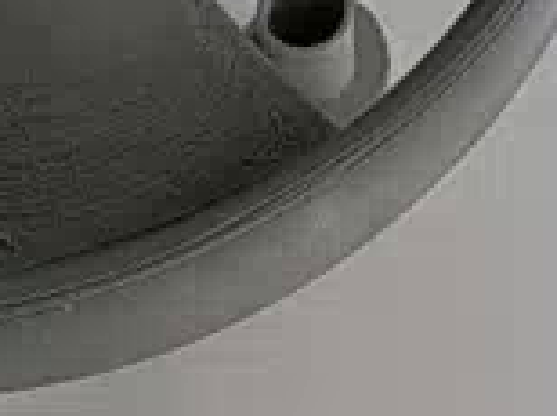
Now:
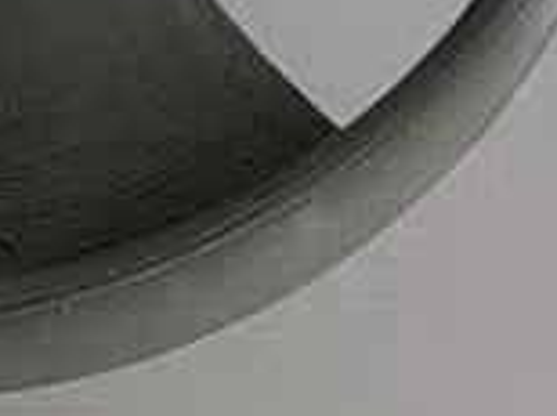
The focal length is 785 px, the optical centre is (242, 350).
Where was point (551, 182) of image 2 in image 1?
out of view
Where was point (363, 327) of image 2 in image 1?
out of view
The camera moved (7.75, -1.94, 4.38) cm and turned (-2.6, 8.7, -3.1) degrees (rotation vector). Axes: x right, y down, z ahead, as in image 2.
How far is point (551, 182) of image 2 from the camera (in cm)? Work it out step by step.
Same point in image 1: out of view, so can't triangulate
Depth: about 35.9 cm
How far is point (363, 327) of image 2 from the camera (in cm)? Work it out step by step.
Same point in image 1: out of view, so can't triangulate
Depth: about 35.1 cm
